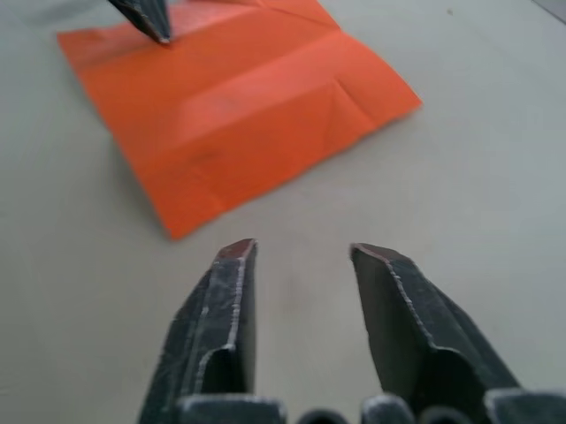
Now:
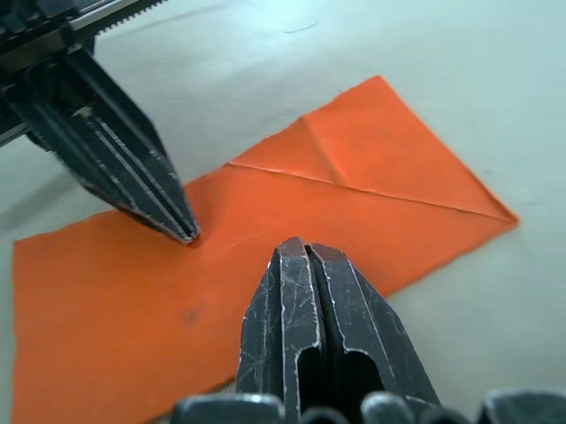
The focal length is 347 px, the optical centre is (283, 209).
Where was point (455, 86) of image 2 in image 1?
out of view
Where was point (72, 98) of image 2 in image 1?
out of view
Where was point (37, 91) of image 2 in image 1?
out of view
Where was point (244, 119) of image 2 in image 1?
out of view
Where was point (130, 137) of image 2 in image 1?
out of view
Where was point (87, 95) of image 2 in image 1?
out of view
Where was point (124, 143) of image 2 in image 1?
out of view
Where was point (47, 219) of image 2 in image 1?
[71, 29]
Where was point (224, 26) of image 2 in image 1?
out of view
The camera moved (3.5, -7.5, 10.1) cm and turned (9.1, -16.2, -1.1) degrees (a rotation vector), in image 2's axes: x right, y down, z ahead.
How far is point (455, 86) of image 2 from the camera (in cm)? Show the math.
In image 1: out of view, so can't triangulate
Estimated depth ≈ 13.8 cm
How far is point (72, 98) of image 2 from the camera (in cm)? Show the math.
In image 1: out of view, so can't triangulate
Estimated depth ≈ 12.0 cm
